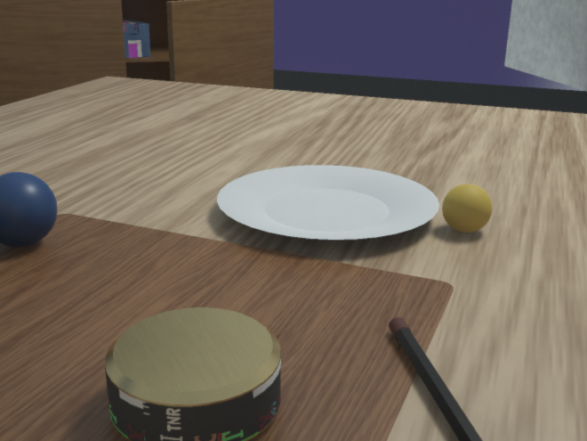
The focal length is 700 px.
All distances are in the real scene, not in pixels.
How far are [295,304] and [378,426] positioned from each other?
0.130 metres

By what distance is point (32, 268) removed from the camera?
502 millimetres

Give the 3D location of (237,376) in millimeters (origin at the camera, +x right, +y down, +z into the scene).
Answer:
(-26, 70, 318)

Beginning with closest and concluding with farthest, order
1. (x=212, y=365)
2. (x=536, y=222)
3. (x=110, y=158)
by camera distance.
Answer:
(x=212, y=365)
(x=536, y=222)
(x=110, y=158)

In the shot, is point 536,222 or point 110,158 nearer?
point 536,222

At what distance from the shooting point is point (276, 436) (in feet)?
1.096

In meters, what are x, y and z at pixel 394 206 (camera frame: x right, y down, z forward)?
(0.088, -0.012, 0.616)

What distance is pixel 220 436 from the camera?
314 mm

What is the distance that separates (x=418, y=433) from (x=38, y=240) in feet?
1.087

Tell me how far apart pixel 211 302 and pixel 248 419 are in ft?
0.481

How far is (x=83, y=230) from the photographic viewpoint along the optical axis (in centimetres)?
57.0

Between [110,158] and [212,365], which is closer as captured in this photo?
[212,365]

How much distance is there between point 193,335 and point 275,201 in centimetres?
28.9

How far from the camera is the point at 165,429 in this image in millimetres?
310

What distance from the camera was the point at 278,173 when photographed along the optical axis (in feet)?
2.223

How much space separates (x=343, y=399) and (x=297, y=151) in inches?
18.56

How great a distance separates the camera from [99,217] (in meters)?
0.600

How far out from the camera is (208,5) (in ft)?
4.940

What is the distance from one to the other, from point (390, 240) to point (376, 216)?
0.041 meters

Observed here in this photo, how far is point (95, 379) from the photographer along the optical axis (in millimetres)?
375

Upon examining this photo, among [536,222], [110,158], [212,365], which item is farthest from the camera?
[110,158]

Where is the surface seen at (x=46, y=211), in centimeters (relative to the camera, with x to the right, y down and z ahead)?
(-18.3, -0.7, 52.1)
